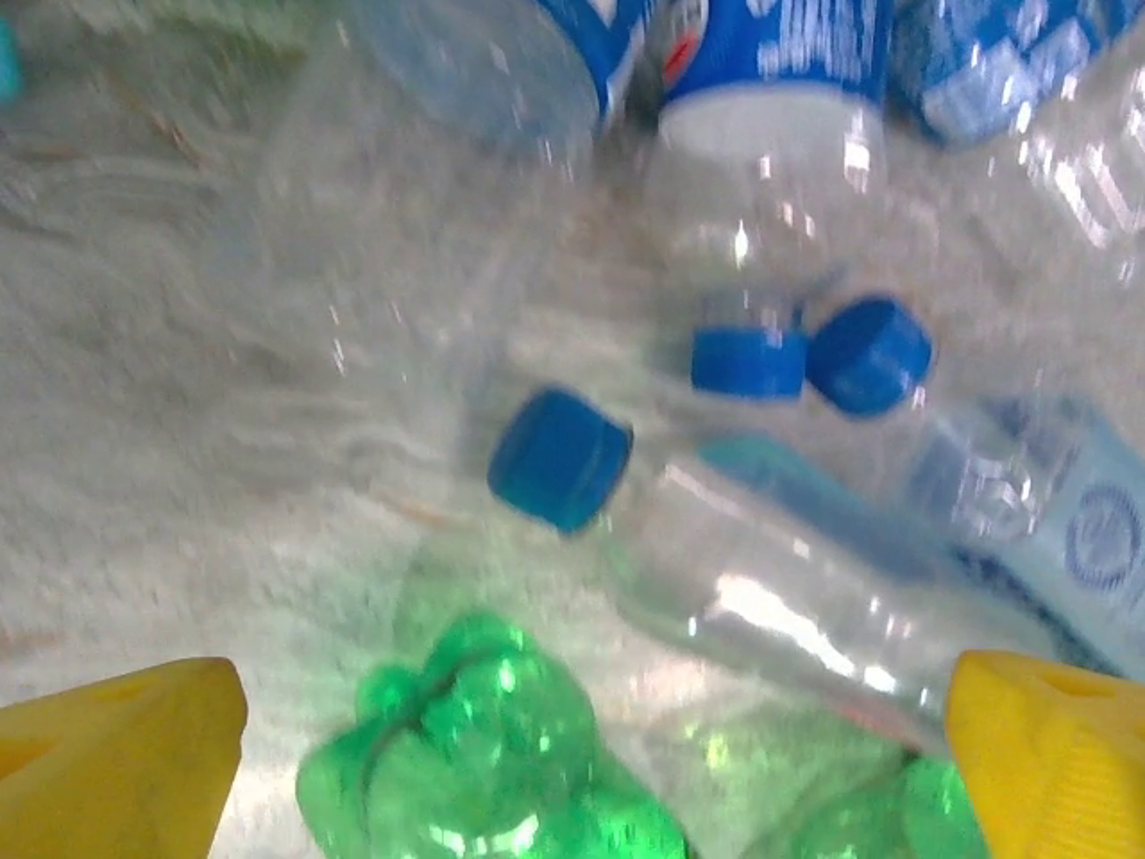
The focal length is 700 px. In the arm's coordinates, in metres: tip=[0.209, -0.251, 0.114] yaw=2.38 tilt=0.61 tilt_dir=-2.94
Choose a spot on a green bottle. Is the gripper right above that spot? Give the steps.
Green bottle: pixel (474, 756)
Spot straight below the gripper: (451, 580)
Error right in the image ≈ -0.005 m, after correcting for the viewing angle (in raw pixels, the point is right of the landing spot)
Error up in the image ≈ -0.027 m
Image right, in the arm's axes = (cos(yaw), sin(yaw)) = (cos(2.38), sin(2.38)) = (-0.724, 0.690)
Image up, in the arm's axes = (-sin(yaw), cos(yaw)) = (-0.690, -0.724)
Move = error right * image right + error up * image up = -0.005 * (-0.724, 0.690) + (-0.027) * (-0.690, -0.724) = (0.022, 0.016) m
Target = tip + move = (0.209, -0.251) + (0.022, 0.016) = (0.231, -0.235) m
Distance to move = sqrt(0.022^2 + 0.016^2) = 0.027 m
Lined up (within 0.02 m)? 0.027 >= 0.02, so no
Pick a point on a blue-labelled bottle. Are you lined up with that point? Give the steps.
Blue-labelled bottle: pixel (1020, 475)
Spot straight below the gripper: (451, 580)
Error right in the image ≈ 0.151 m
Error up in the image ≈ 0.027 m
Image right, in the arm's axes = (cos(yaw), sin(yaw)) = (cos(2.38), sin(2.38)) = (-0.724, 0.690)
Image up, in the arm's axes = (-sin(yaw), cos(yaw)) = (-0.690, -0.724)
Move = error right * image right + error up * image up = 0.151 * (-0.724, 0.690) + 0.027 * (-0.690, -0.724) = (-0.128, 0.085) m
Target = tip + move = (0.209, -0.251) + (-0.128, 0.085) = (0.081, -0.166) m
Distance to move = sqrt((-0.128)^2 + 0.085^2) = 0.154 m
Lined up (within 0.02 m)? 0.154 >= 0.02, so no
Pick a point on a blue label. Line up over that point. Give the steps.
Blue label: pixel (832, 43)
Spot straight below the gripper: (451, 580)
Error right in the image ≈ 0.073 m
Error up in the image ≈ 0.125 m
Image right, in the arm's axes = (cos(yaw), sin(yaw)) = (cos(2.38), sin(2.38)) = (-0.724, 0.690)
Image up, in the arm's axes = (-sin(yaw), cos(yaw)) = (-0.690, -0.724)
Move = error right * image right + error up * image up = 0.073 * (-0.724, 0.690) + 0.125 * (-0.690, -0.724) = (-0.139, -0.040) m
Target = tip + move = (0.209, -0.251) + (-0.139, -0.040) = (0.070, -0.291) m
Distance to move = sqrt((-0.139)^2 + (-0.040)^2) = 0.145 m
Lined up already (within 0.02 m)? 0.145 >= 0.02, so no
